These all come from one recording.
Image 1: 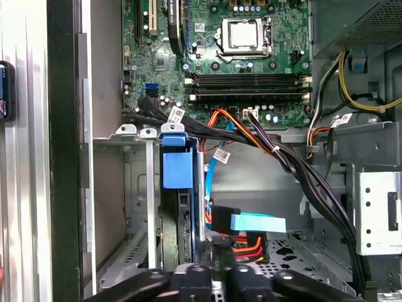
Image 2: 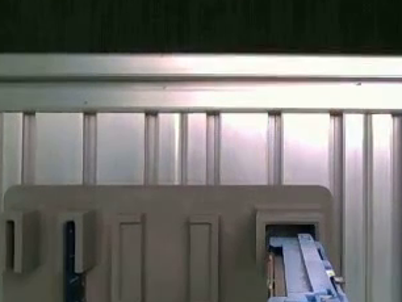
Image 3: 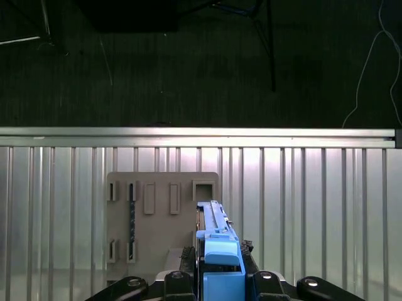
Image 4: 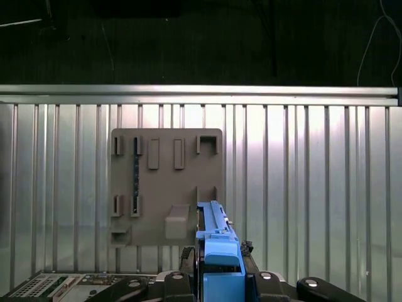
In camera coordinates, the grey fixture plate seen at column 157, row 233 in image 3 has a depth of 18.0 inches.
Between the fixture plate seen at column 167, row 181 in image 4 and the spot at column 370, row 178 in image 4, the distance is 15.3 inches.
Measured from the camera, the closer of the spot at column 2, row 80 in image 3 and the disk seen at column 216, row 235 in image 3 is the disk seen at column 216, row 235 in image 3.
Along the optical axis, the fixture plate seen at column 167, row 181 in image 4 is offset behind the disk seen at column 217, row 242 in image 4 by 12.8 inches.
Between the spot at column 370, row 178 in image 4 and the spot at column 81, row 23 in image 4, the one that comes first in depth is the spot at column 370, row 178 in image 4.
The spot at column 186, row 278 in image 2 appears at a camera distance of 12.9 inches.
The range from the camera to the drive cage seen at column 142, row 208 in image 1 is 13.1 inches.
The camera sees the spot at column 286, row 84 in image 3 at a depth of 51.2 inches.
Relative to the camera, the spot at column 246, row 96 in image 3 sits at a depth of 51.0 inches.
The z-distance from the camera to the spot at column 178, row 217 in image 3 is 18.0 inches.
